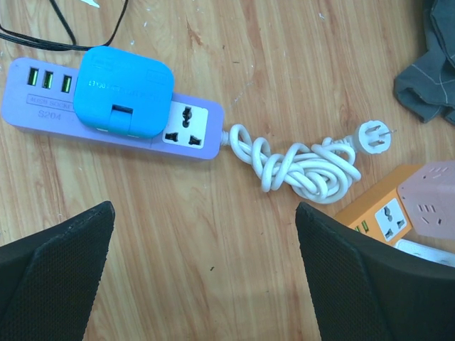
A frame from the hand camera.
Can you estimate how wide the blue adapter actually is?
about 0.064 m
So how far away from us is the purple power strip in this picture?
about 0.211 m
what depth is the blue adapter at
about 0.215 m
